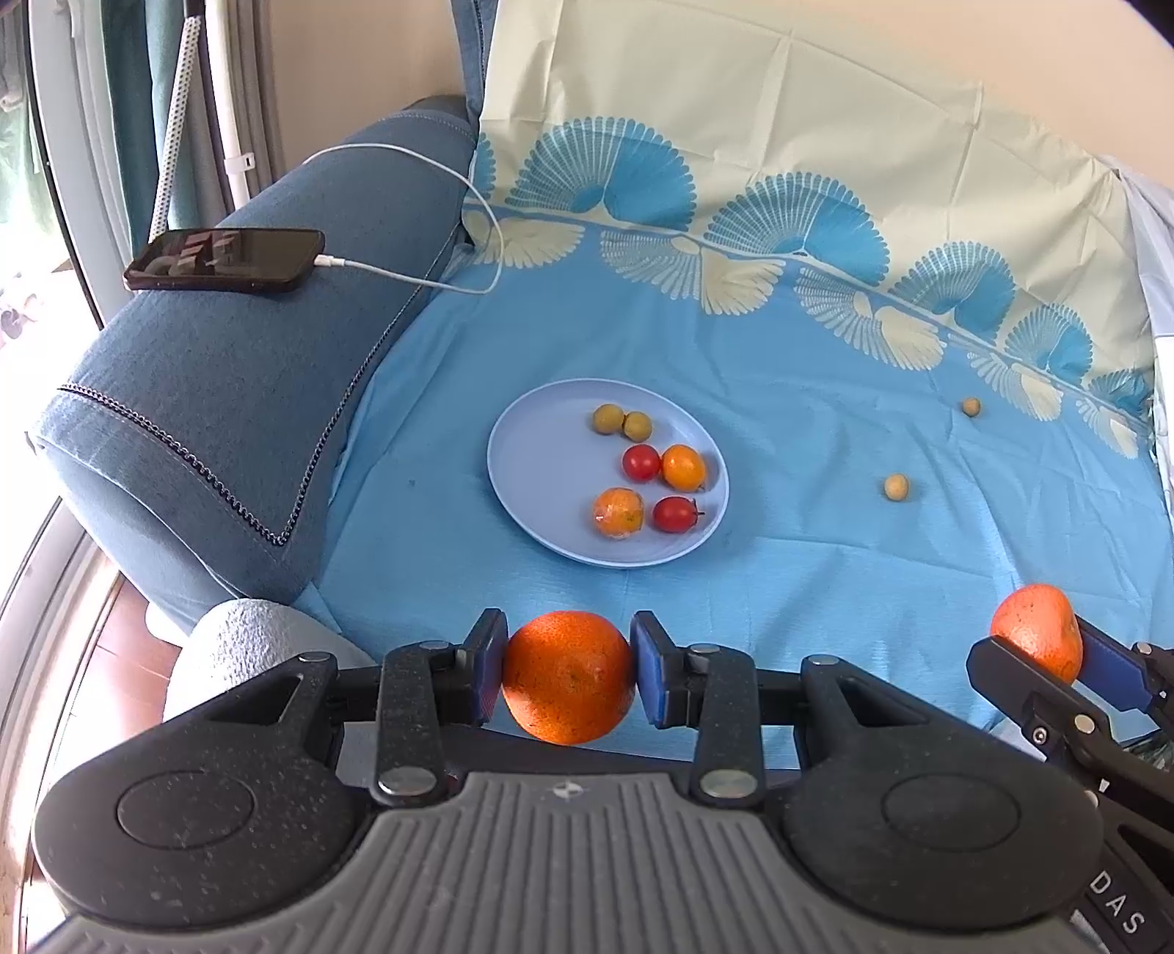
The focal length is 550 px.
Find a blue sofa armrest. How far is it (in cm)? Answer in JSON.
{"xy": [193, 439], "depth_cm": 26.2}
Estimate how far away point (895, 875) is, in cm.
3.9
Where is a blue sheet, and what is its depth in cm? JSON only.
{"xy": [813, 564], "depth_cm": 42.3}
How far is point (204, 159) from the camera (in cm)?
61.2
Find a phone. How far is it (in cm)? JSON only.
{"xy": [205, 260], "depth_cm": 31.8}
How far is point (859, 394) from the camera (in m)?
0.58
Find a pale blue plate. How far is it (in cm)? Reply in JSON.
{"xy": [552, 465], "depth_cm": 45.1}
